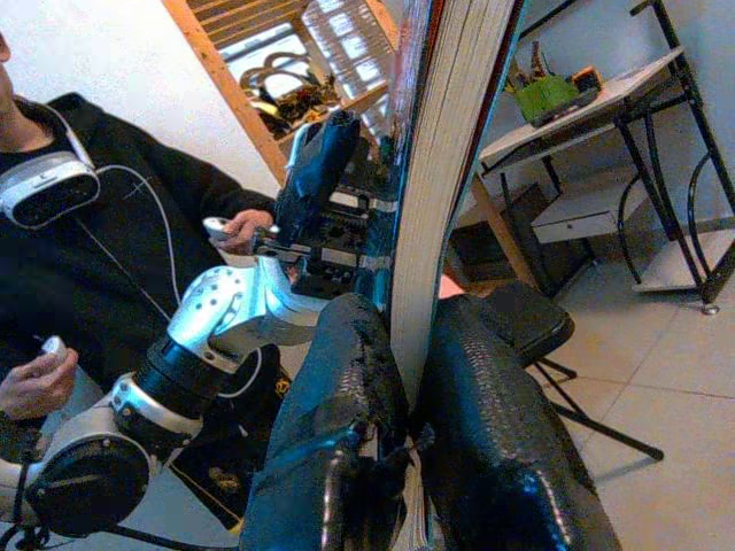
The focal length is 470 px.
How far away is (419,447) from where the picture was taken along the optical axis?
66 millimetres

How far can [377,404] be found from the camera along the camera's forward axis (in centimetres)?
6.1

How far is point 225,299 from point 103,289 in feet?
1.556

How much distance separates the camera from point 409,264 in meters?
0.069

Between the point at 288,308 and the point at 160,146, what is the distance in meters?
0.674

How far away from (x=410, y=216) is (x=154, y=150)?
2.756 feet

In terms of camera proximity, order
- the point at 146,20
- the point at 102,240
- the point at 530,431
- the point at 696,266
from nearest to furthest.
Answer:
the point at 530,431, the point at 102,240, the point at 146,20, the point at 696,266

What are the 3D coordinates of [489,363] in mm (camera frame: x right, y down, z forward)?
(17, 13, 65)

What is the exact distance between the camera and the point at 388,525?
61 mm

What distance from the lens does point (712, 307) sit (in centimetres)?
126.8

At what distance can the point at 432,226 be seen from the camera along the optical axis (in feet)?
0.218

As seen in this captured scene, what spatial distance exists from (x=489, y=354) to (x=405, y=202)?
2.5 centimetres

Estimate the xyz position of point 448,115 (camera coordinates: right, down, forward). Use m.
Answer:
(0.011, -0.021, 0.061)

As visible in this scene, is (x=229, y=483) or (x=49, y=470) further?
(x=229, y=483)

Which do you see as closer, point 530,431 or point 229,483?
point 530,431

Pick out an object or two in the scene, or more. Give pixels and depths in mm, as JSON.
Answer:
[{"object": "person", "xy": [82, 229], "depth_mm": 667}]

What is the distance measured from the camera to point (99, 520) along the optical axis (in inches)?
11.57

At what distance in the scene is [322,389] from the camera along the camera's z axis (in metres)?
0.063
